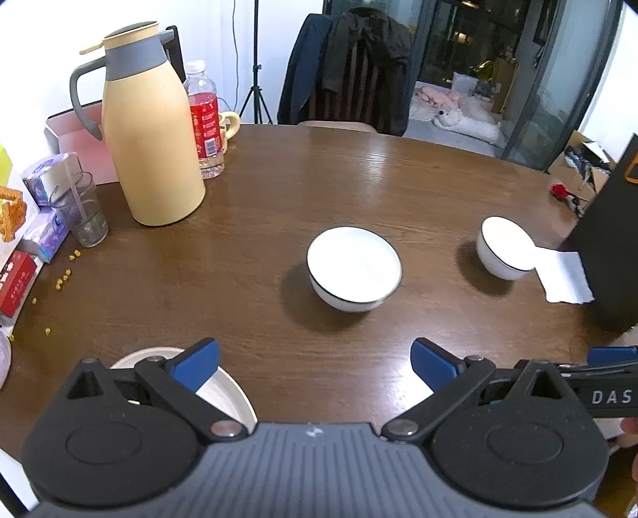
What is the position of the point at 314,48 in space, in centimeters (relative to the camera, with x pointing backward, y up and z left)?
(-99.1, 84.1, 1.5)

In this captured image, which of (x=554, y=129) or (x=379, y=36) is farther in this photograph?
(x=554, y=129)

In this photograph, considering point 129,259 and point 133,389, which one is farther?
point 129,259

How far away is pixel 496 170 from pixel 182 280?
75.4 centimetres

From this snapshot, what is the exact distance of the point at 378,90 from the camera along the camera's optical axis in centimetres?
116.5

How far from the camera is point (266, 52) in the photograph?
1368 millimetres

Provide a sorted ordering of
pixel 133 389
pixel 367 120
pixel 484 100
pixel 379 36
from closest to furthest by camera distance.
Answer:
1. pixel 133 389
2. pixel 379 36
3. pixel 367 120
4. pixel 484 100

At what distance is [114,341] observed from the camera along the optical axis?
0.31 meters

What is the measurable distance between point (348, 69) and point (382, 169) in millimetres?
793

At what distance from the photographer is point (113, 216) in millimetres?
449

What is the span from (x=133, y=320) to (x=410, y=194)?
1.668 feet

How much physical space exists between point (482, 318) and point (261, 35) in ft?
5.49

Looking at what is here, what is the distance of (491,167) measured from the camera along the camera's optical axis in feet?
2.21

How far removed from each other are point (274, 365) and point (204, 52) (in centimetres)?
149.0

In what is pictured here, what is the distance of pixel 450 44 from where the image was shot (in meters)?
2.82

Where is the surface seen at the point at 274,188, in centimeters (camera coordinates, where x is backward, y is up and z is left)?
(-51.9, 12.5, 7.8)

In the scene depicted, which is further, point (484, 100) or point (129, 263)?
point (484, 100)

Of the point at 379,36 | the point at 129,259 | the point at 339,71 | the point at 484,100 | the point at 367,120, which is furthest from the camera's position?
the point at 484,100

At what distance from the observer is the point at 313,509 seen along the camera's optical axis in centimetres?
3.5

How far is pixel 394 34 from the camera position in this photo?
3.016ft

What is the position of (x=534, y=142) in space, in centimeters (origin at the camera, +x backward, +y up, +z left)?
(-213.7, 111.2, -201.9)

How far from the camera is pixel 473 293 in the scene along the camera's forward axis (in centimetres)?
41.5

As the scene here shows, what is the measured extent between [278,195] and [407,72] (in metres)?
1.00
